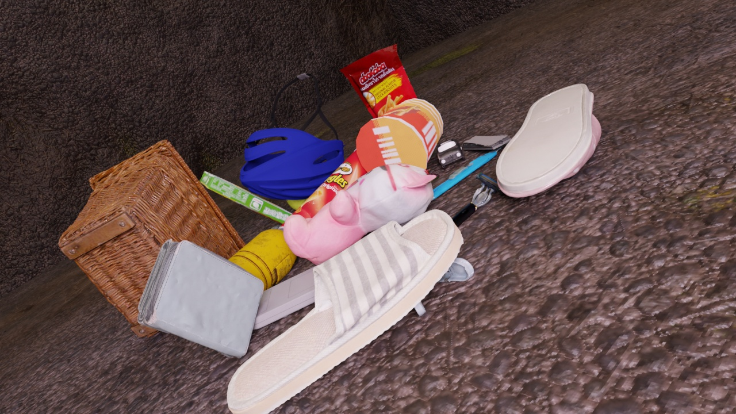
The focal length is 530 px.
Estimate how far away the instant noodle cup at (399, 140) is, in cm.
89.2
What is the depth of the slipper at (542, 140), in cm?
65.0
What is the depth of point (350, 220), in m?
0.66
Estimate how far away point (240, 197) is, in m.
0.92
